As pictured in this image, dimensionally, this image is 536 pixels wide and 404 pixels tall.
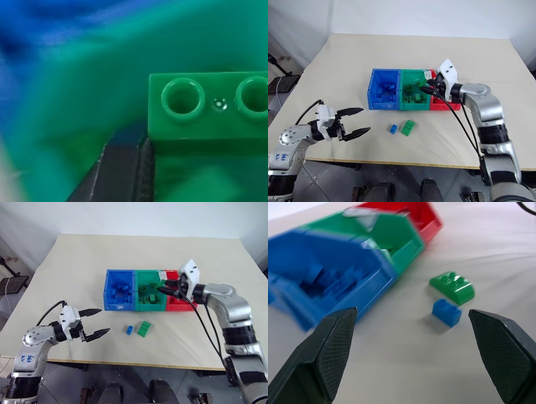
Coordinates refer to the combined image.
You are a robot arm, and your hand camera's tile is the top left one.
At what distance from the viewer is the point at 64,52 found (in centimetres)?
16.7

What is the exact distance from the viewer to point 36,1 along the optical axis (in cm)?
27.6

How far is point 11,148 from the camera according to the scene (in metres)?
0.180

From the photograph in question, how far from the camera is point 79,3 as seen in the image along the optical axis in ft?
0.965

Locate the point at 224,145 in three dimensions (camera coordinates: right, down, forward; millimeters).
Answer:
(20, 10, 88)

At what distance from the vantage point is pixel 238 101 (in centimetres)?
8.4

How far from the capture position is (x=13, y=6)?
26.8 centimetres

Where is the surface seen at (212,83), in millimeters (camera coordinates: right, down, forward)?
(18, -4, 88)

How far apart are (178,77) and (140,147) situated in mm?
20

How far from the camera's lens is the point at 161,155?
9.5 cm

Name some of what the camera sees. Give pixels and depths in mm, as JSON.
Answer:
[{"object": "small green block", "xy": [221, 104], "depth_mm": 87}]

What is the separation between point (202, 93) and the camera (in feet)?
0.283
